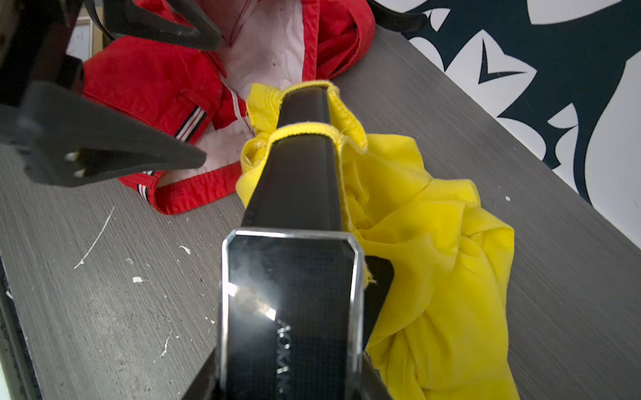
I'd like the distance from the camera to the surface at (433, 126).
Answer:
18.0 in
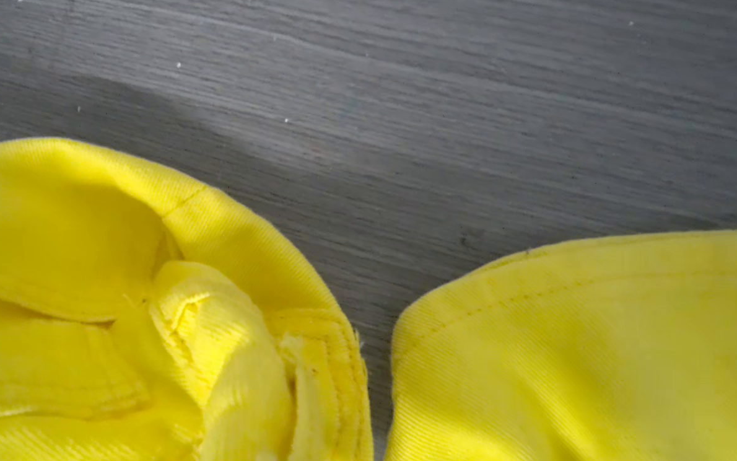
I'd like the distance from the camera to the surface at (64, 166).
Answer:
4.5 in
